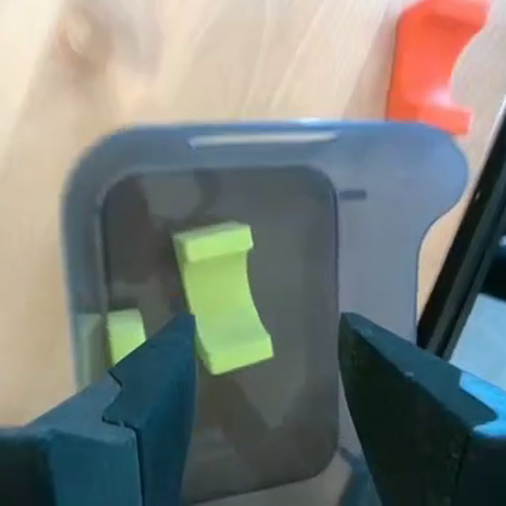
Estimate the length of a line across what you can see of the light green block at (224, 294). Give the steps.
Physical size ≈ 6.4 cm
Edge pixels: (210, 227), (240, 367)
Size in the image = √((240 − 210)² + (367 − 227)²) = 143 px
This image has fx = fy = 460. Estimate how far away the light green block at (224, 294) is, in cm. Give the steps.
Depth = focal length × physical size ÷ size in the image = 460 × 6.4 ÷ 143 = 20.6 cm
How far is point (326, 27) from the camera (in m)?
0.22
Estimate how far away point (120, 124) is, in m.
0.20
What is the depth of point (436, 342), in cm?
27.2
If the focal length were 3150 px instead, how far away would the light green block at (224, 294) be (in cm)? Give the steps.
Depth = focal length × physical size ÷ size in the image = 3150 × 6.4 ÷ 143 = 141.0 cm
